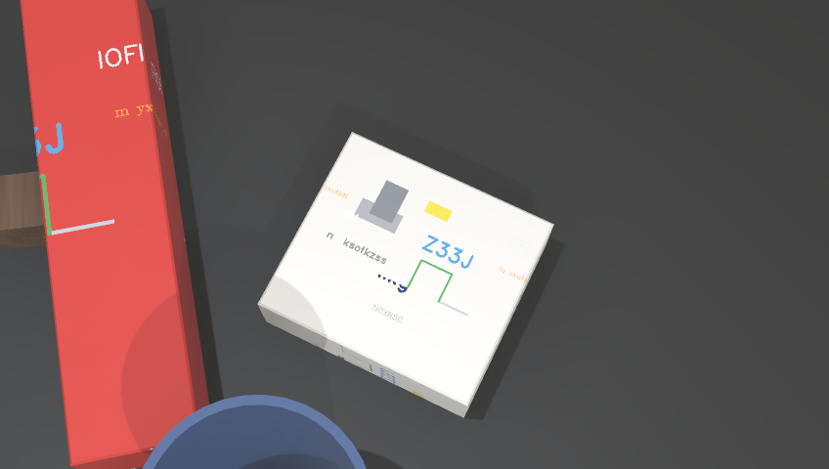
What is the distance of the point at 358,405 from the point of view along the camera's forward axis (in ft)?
1.406

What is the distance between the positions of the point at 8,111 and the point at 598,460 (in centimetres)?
27.6

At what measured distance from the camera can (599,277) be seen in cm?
44.5

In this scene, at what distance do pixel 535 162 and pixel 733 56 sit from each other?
98 millimetres

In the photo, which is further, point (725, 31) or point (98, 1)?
point (725, 31)

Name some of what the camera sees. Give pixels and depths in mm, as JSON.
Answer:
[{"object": "block", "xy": [21, 211], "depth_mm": 429}]

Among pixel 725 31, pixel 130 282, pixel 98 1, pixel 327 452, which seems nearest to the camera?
pixel 327 452

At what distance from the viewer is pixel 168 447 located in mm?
328

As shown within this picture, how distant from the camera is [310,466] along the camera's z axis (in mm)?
396

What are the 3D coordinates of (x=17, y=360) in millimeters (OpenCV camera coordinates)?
(-153, 48, 434)

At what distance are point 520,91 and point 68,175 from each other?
0.603 ft

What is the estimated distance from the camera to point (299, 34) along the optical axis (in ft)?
1.565

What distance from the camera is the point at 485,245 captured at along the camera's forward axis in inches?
16.45

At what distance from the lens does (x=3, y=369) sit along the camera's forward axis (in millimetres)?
432

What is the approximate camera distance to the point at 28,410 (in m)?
0.428

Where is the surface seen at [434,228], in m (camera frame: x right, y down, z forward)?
(0.007, -0.002, 0.420)

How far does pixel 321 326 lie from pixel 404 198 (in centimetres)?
5.8

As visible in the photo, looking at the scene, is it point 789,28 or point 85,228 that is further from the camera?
point 789,28
